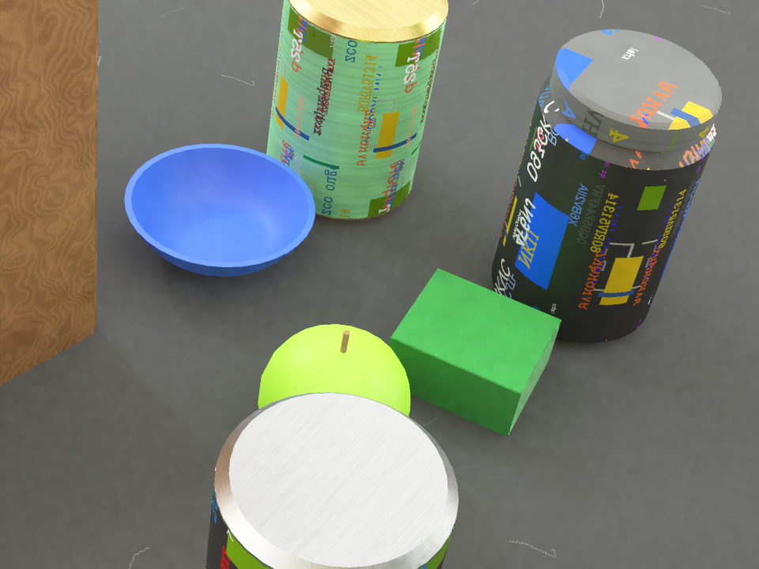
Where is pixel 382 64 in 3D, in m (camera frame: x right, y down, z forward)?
(0.001, -0.096, 0.603)

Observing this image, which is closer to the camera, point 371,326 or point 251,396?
point 251,396

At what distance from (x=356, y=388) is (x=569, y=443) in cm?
11.4

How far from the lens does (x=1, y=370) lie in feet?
1.827

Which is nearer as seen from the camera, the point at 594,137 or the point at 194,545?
the point at 194,545

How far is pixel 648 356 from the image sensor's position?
630mm

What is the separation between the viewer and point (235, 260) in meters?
0.631

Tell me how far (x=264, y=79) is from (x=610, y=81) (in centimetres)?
24.3

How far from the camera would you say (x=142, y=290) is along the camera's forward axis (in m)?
0.614

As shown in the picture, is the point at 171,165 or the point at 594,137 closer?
the point at 594,137

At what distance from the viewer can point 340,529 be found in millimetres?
398

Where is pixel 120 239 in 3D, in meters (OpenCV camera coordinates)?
(-0.120, -0.021, 0.636)

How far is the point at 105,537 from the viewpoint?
51.6 cm

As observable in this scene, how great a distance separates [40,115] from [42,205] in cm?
4.2

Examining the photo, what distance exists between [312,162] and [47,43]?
0.626 feet

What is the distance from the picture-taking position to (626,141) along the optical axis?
549mm

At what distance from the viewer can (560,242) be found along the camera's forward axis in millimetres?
588
